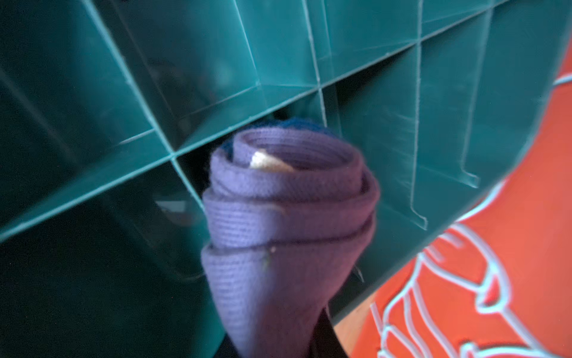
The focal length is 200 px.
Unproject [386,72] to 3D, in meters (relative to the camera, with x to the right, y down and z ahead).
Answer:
(0.055, -0.049, 0.104)

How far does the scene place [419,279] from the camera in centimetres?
29.8

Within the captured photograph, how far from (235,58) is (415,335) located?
411 mm

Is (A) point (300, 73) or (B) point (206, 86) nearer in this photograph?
(A) point (300, 73)

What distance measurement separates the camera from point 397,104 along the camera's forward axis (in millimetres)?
108

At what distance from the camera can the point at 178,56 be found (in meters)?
0.10

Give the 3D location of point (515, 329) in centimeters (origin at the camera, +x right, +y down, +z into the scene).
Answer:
(25.5, 15.8, 21.7)

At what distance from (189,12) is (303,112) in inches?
2.83

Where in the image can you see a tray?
[371, 46]

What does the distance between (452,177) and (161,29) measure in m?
0.20

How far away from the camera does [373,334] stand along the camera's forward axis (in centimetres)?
35.5

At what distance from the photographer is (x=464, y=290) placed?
0.25 metres

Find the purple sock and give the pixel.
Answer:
(288, 216)

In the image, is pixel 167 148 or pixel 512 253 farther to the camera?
pixel 512 253

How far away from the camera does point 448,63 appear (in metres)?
0.12

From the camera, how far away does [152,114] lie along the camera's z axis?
0.203 feet

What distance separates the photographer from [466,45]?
10.9 centimetres

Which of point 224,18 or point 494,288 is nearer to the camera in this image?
point 224,18

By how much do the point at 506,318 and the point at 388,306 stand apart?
0.14 m
